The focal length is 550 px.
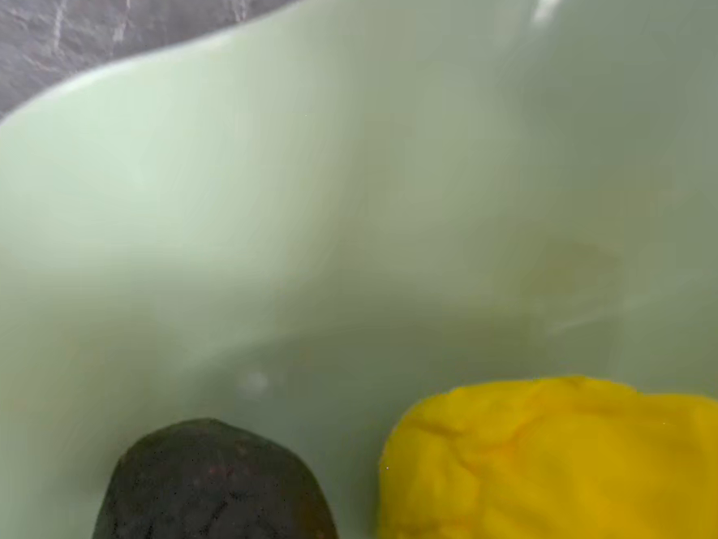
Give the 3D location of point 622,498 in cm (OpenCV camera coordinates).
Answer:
(3.7, 3.2, 9.0)

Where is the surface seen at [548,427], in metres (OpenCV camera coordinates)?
(0.029, 0.024, 0.098)

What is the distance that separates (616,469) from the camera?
9.3 centimetres

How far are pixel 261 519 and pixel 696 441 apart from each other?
64mm

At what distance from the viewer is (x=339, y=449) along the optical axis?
0.12 m

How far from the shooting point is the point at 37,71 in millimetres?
120

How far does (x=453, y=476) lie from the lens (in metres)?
0.10

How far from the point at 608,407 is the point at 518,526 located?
0.082 ft

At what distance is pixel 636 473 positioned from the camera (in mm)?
92

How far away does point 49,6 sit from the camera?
12.2 centimetres

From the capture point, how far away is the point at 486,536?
3.54 inches

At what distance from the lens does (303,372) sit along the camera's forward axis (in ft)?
0.40

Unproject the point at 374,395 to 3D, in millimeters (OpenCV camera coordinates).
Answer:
(2, 26, 124)

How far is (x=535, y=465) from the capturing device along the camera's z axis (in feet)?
0.31
